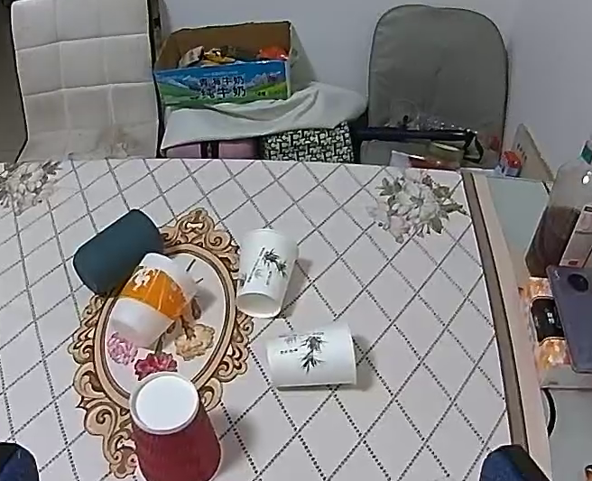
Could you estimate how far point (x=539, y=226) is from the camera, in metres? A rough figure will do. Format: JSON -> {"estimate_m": 0.69}
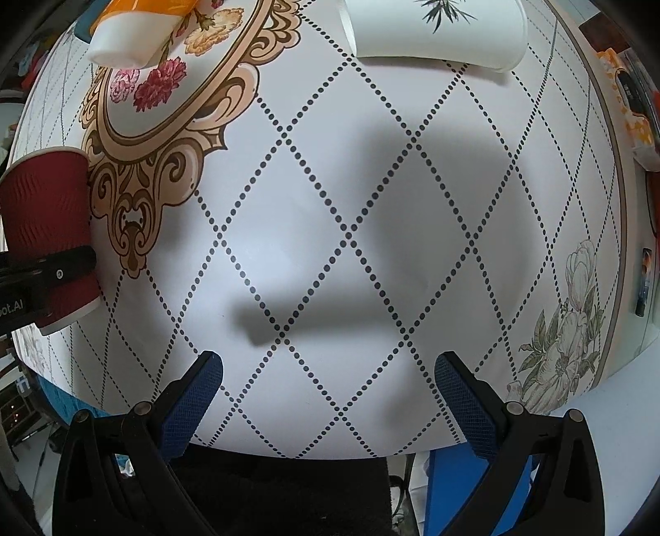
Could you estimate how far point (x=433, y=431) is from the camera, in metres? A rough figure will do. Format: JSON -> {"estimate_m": 0.16}
